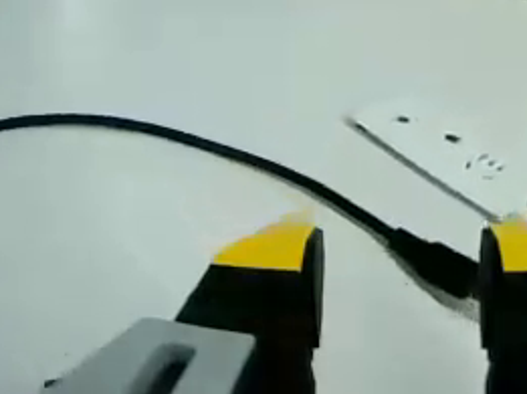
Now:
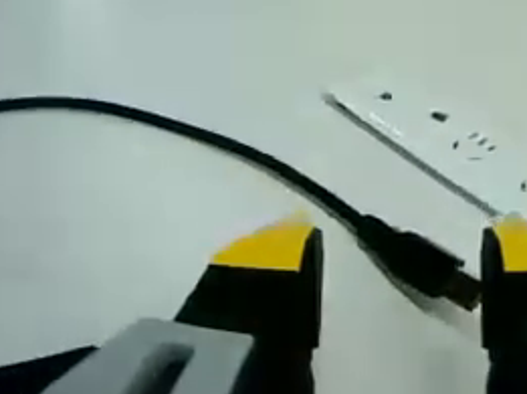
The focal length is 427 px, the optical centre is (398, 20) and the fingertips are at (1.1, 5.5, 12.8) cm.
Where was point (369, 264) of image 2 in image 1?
[397, 271]
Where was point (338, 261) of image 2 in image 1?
[341, 263]
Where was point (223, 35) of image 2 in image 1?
[237, 53]
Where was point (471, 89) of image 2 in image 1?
[478, 111]
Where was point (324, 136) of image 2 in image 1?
[345, 155]
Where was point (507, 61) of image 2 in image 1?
[510, 83]
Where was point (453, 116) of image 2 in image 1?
[465, 138]
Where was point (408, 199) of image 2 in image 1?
[429, 214]
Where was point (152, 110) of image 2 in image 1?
[172, 126]
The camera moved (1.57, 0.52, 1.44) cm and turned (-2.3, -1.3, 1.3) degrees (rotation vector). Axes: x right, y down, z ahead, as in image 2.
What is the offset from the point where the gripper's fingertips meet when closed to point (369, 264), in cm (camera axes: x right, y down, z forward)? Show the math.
Same point in image 1: (397, 271)
Lens distortion: too large to triangulate
Estimated depth ≈ 13.5 cm
Right of the camera ≈ -1.0 cm
Down from the camera ≈ 8.7 cm
Offset = (right, down, depth) - fingertips = (-1.0, 8.7, 13.5) - (1.1, 5.5, 12.8) = (-2.1, 3.2, 0.7) cm
Would closing now pinch that exact spot? no
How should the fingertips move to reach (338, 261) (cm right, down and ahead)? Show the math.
Same point in image 1: (341, 263)
Lens distortion: too large to triangulate
Estimated depth ≈ 13.4 cm
Right of the camera ≈ -2.1 cm
Down from the camera ≈ 8.6 cm
Offset = (right, down, depth) - fingertips = (-2.1, 8.6, 13.4) - (1.1, 5.5, 12.8) = (-3.2, 3.1, 0.6) cm
Would closing now pinch that exact spot? no
